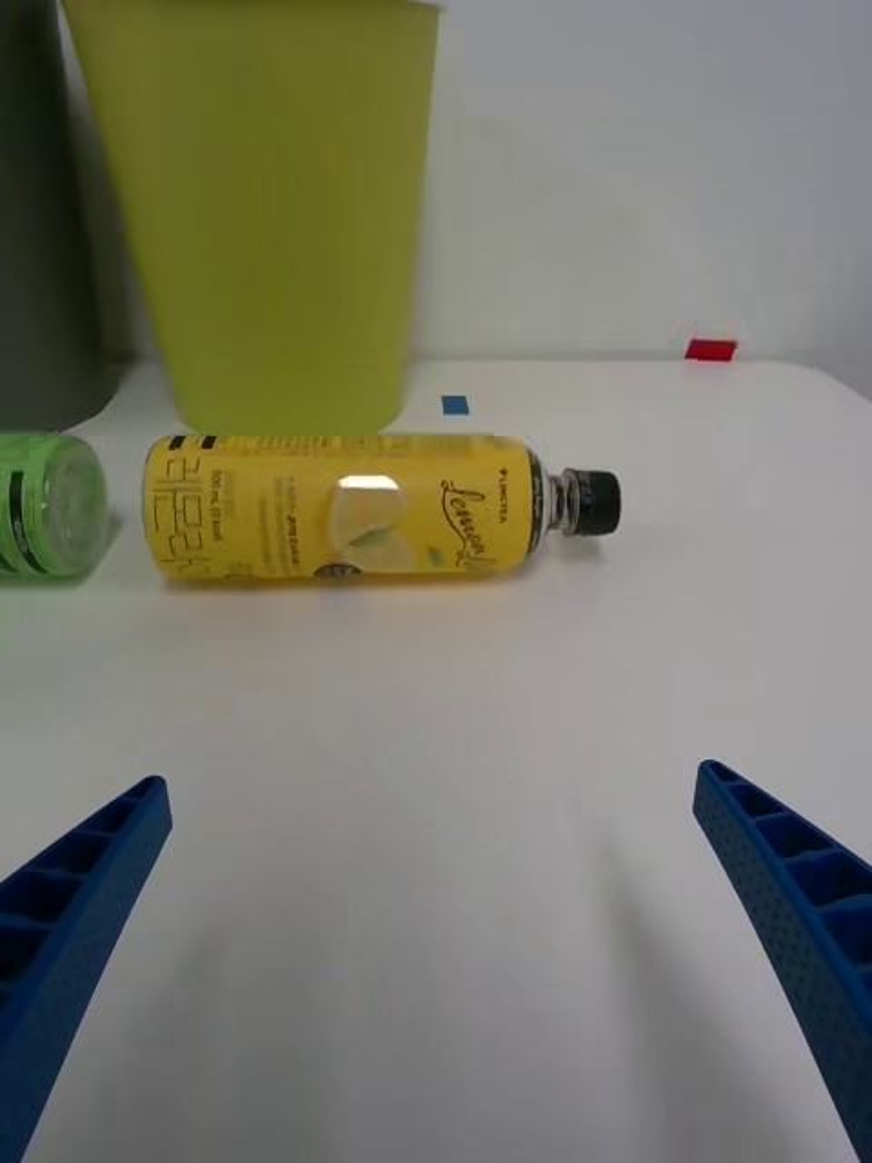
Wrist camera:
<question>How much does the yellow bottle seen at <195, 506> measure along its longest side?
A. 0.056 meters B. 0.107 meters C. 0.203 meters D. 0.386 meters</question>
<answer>C</answer>
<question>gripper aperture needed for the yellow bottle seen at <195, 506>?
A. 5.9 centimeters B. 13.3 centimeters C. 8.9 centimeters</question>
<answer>A</answer>
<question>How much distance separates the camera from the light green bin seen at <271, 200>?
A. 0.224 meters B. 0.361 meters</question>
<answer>B</answer>
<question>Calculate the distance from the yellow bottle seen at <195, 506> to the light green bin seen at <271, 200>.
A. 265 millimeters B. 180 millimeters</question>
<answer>B</answer>
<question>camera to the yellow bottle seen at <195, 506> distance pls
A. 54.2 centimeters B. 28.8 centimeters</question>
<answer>B</answer>
